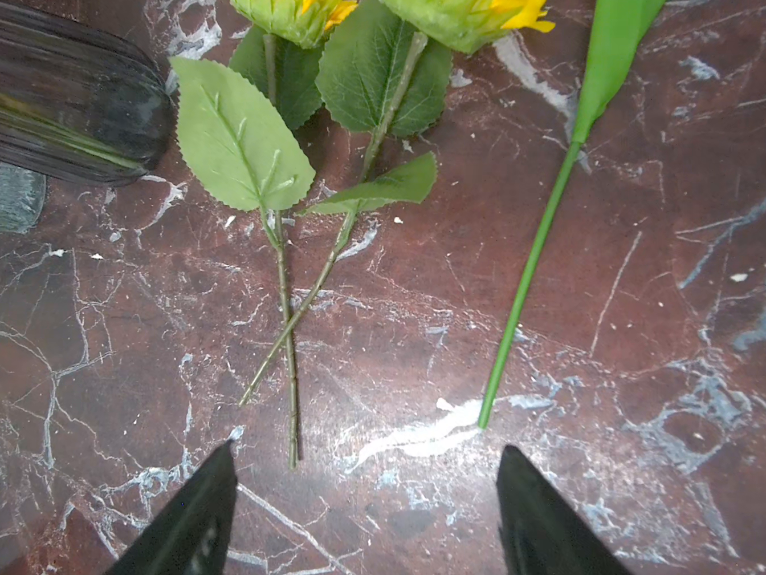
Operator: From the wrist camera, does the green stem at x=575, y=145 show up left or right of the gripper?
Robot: Right.
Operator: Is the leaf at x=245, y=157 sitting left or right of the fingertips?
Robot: Left.
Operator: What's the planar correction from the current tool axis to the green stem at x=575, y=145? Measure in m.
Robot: Right: 0.102 m / up: 0.045 m.
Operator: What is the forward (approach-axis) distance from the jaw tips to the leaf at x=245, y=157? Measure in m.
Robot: Roughly 0.158 m.
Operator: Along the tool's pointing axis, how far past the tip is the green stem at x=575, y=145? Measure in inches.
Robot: Roughly 4.9 in.
